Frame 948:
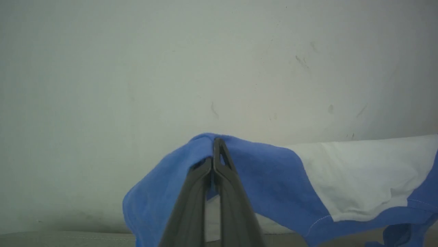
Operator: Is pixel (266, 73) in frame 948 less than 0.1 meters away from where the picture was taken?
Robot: no
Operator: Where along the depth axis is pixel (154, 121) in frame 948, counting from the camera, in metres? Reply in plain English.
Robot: It's 0.283 meters away.
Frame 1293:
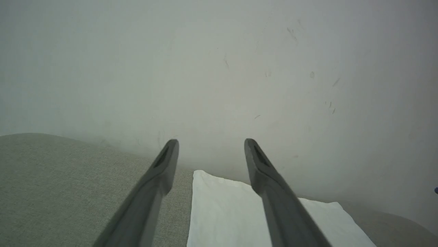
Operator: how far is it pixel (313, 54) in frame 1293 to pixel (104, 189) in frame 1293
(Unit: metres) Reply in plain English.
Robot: Just about 0.470 meters.
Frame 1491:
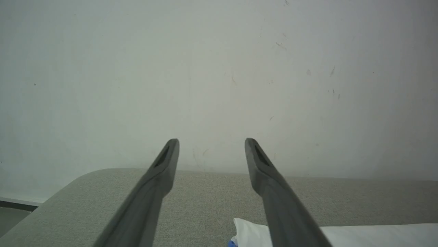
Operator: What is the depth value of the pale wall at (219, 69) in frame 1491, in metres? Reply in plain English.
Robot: 0.466 meters, roughly.
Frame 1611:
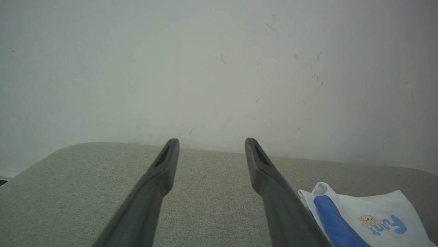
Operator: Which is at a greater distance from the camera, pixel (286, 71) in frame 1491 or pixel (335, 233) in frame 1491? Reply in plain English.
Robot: Probably pixel (286, 71) in frame 1491.
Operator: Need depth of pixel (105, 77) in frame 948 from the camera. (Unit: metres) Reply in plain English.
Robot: About 0.245 meters.
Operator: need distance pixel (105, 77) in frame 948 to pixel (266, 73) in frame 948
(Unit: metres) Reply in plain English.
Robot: Straight line: 0.238 meters.
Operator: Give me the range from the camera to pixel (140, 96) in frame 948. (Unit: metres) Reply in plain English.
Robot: Roughly 0.261 meters from the viewpoint.
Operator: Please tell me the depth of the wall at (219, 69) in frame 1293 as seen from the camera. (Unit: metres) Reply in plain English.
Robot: Looks like 0.384 meters.
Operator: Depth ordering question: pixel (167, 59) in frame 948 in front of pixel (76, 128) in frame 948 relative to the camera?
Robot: yes
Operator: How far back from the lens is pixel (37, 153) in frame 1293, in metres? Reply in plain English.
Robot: About 0.270 meters from the camera.
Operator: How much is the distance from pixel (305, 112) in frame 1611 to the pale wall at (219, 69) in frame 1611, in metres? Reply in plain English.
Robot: I'd say 0.297 meters.
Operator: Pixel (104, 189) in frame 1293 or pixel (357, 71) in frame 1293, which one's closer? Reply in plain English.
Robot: Pixel (104, 189) in frame 1293 is closest.
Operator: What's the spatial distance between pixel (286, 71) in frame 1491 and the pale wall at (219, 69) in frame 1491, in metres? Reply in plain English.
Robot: About 0.182 meters apart.
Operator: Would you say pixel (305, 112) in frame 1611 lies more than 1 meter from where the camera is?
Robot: no
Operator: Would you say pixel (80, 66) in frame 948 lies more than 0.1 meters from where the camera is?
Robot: yes
